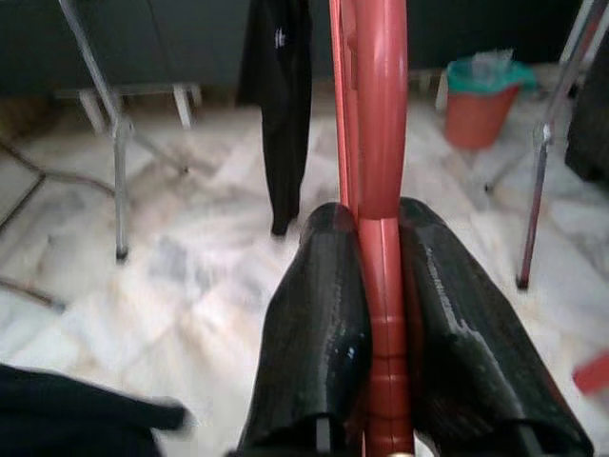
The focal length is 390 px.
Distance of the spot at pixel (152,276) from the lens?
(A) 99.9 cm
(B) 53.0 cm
A
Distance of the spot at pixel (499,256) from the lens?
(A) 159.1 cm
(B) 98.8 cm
B
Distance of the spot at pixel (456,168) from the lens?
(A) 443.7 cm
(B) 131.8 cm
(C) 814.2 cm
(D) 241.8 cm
B
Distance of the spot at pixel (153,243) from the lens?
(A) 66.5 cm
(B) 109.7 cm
B
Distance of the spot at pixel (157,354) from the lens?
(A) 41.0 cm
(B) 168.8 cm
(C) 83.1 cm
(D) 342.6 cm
C
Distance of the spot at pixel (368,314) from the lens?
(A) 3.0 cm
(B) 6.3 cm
B
